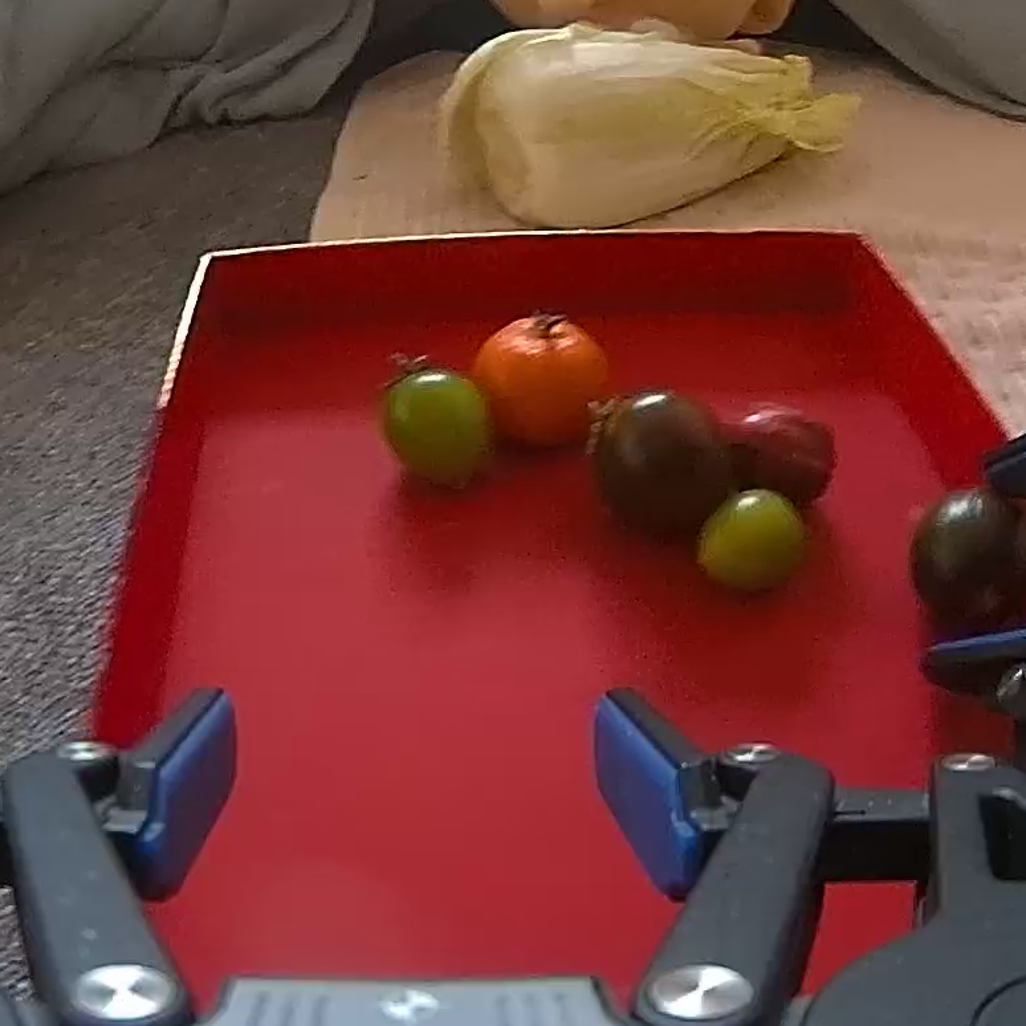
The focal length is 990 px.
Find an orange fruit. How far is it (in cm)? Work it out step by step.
Pixel: (540, 381)
Edges: (515, 319), (577, 446)
Apparent size = sqrt((577 - 515)^2 + (446 - 319)^2) = 141 px
True size ≈ 4.2 cm
Depth = focal length * true size / apparent size = 990 * 4.2 / 141 = 29.5 cm
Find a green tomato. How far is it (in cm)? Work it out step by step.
Pixel: (436, 427)
Edges: (420, 366), (453, 486)
Apparent size = sqrt((453 - 420)^2 + (486 - 366)^2) = 124 px
True size ≈ 3.5 cm
Depth = focal length * true size / apparent size = 990 * 3.5 / 124 = 27.9 cm
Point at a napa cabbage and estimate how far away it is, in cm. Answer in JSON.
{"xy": [626, 119], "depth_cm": 36.5}
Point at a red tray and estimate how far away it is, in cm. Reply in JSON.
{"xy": [268, 504], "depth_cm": 28.4}
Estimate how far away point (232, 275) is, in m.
0.329
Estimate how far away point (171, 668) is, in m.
0.242
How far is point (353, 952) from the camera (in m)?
0.187
